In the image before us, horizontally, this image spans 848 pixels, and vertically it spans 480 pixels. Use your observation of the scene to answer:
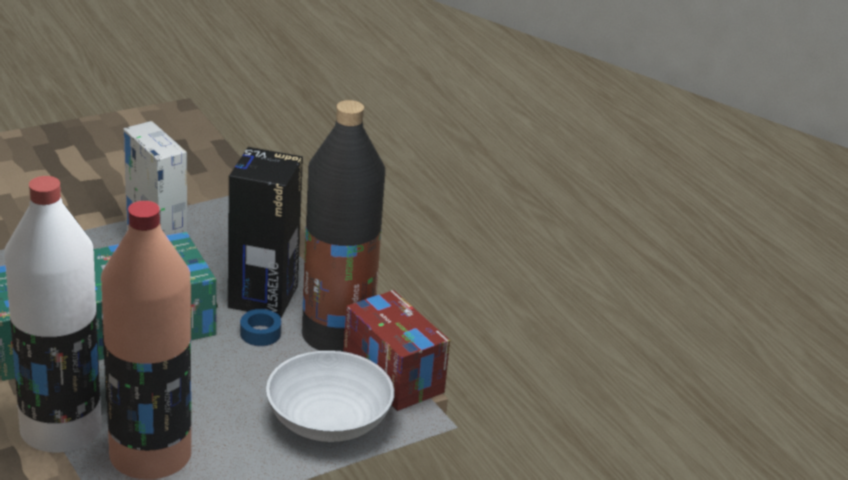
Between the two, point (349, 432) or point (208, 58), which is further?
point (208, 58)

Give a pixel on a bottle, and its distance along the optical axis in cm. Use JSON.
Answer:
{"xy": [341, 228], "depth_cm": 175.8}

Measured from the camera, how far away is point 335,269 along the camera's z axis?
70.44 inches

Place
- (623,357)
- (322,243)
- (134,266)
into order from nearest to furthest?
1. (134,266)
2. (322,243)
3. (623,357)

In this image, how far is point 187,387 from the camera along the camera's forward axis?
1.62 m

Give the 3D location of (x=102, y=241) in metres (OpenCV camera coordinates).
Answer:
(-0.417, 0.002, 2.020)

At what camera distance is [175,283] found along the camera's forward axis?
1.54 meters

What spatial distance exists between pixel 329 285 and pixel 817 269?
228.1cm

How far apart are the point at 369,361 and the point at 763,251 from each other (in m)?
2.28

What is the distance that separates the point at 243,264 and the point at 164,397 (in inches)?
12.34

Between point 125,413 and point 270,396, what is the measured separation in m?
0.18

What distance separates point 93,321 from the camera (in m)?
1.62

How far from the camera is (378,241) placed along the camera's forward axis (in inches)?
70.96

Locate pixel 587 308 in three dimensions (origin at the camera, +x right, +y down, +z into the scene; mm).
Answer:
(378, 159, 3601)

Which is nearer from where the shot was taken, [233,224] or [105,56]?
[233,224]

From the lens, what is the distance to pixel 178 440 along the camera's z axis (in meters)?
1.64

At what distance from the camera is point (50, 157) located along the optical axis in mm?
2187

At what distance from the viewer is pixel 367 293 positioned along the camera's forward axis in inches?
71.82
